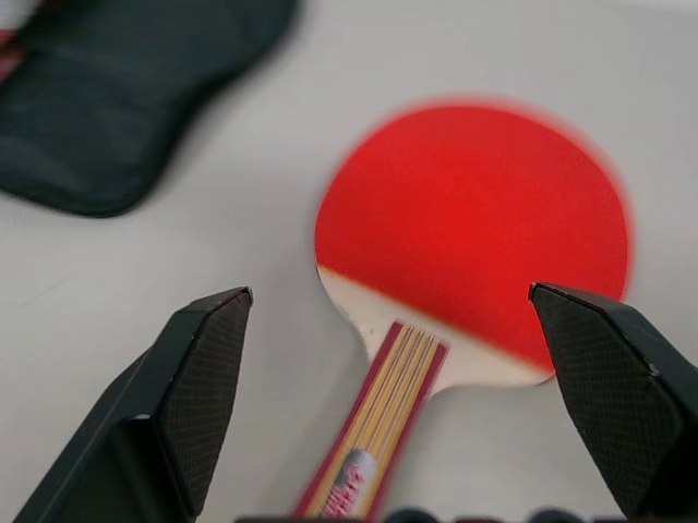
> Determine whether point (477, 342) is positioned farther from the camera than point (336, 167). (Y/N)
N.
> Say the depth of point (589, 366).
Roughly 8.0 cm.
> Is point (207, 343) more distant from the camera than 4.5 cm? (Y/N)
Y.
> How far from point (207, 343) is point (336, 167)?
Roughly 17.0 cm.
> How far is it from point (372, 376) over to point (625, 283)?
Roughly 11.1 cm.
